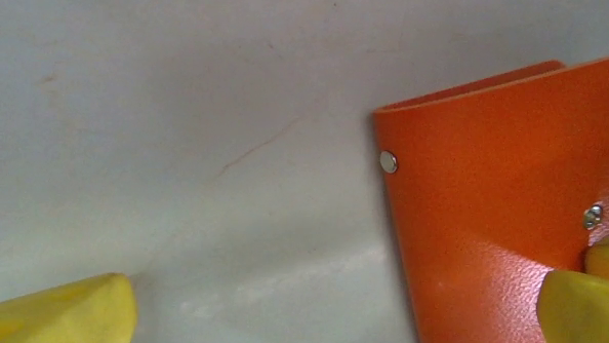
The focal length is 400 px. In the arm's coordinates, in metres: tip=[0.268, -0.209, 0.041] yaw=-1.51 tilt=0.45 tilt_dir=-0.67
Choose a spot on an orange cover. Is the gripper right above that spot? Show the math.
Orange cover: pixel (506, 156)
Spot straight below the gripper: (310, 255)
Error right in the picture ≈ 0.052 m
Error up in the picture ≈ 0.028 m
Picture right, in the arm's axes = (cos(yaw), sin(yaw)) = (cos(-1.51), sin(-1.51)) = (0.061, -0.998)
Picture up, in the arm's axes = (-sin(yaw), cos(yaw)) = (0.998, 0.061)
Move = error right * picture right + error up * picture up = 0.052 * (0.061, -0.998) + 0.028 * (0.998, 0.061) = (0.031, -0.050) m
Target = tip + move = (0.268, -0.209) + (0.031, -0.050) = (0.299, -0.259) m
Distance to move = sqrt(0.031^2 + (-0.050)^2) = 0.059 m
Lined up (within 0.02 m)? 0.059 >= 0.02, so no
